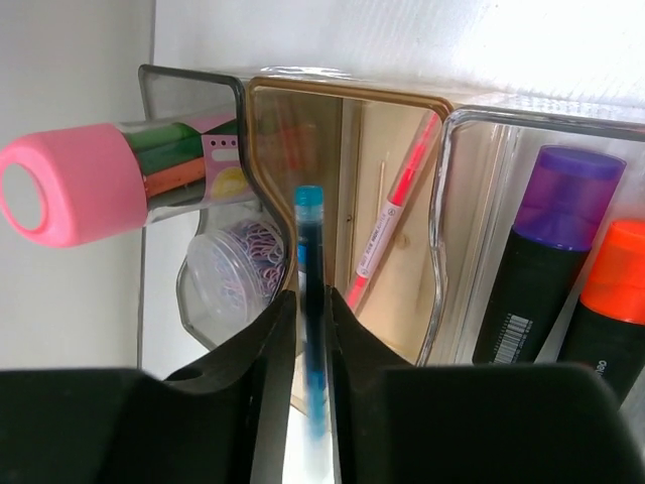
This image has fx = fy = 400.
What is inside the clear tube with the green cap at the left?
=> The cap is pink; it holds colored sticks.
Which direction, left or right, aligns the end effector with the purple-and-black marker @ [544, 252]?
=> Right.
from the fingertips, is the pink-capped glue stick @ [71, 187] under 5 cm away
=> No.
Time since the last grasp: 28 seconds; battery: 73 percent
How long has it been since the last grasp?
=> It has been 28 seconds since the last grasp.
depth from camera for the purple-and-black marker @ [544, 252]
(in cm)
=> About 14.5 cm.
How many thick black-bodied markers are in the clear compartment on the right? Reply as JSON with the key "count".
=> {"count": 2}
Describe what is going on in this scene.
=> A dark gripper is holding a slim blue pen over a set of see-through organizer compartments on a pale surface. The compartments hold stationery, including a pinkish-red pen, thick markers, a round container of small wire clips and a clear tube with a pink end.
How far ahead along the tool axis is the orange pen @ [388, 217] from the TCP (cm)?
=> About 6.1 cm.
